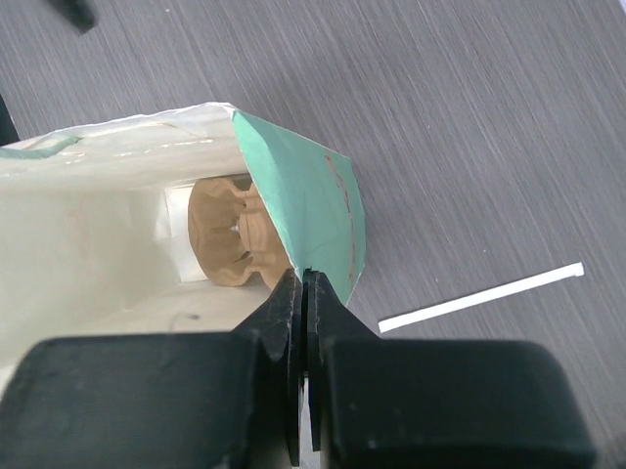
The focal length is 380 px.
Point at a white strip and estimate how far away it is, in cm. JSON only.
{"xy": [570, 271], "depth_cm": 42.9}
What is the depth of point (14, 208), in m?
0.233
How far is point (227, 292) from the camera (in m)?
0.370
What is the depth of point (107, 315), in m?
0.313
